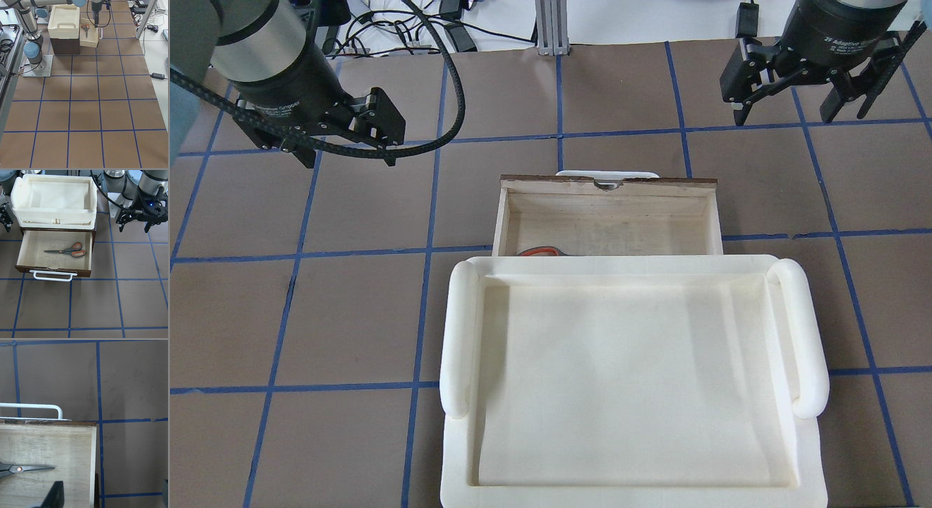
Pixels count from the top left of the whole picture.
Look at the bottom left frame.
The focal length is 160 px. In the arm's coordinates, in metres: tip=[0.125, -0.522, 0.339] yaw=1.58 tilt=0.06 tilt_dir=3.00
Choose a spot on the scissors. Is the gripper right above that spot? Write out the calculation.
Scissors: pixel (15, 469)
Going straight down, the gripper lands at: (103, 438)
Gap right in the picture ≈ -0.202 m
Gap up in the picture ≈ -0.048 m
Picture right, in the arm's axes = (cos(yaw), sin(yaw)) = (cos(1.58), sin(1.58)) = (-0.009, 1.000)
Picture up, in the arm's axes = (-sin(yaw), cos(yaw)) = (-1.000, -0.009)
Move = gap right * picture right + gap up * picture up = -0.202 * (-0.009, 1.000) + (-0.048) * (-1.000, -0.009) = (0.050, -0.202) m
Target = tip + move = (0.125, -0.522) + (0.050, -0.202) = (0.175, -0.724) m
Length of the move = sqrt(0.050^2 + (-0.202)^2) = 0.208 m
Lined up (within 0.02 m)? 0.208 >= 0.02, so no
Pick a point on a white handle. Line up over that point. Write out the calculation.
White handle: pixel (26, 405)
Going straight down, the gripper lands at: (103, 438)
Gap right in the picture ≈ -0.166 m
Gap up in the picture ≈ 0.095 m
Picture right, in the arm's axes = (cos(yaw), sin(yaw)) = (cos(1.58), sin(1.58)) = (-0.009, 1.000)
Picture up, in the arm's axes = (-sin(yaw), cos(yaw)) = (-1.000, -0.009)
Move = gap right * picture right + gap up * picture up = -0.166 * (-0.009, 1.000) + 0.095 * (-1.000, -0.009) = (-0.094, -0.167) m
Target = tip + move = (0.125, -0.522) + (-0.094, -0.167) = (0.031, -0.689) m
Length of the move = sqrt((-0.094)^2 + (-0.167)^2) = 0.192 m
Lined up before moving (within 0.02 m)? 0.192 >= 0.02, so no
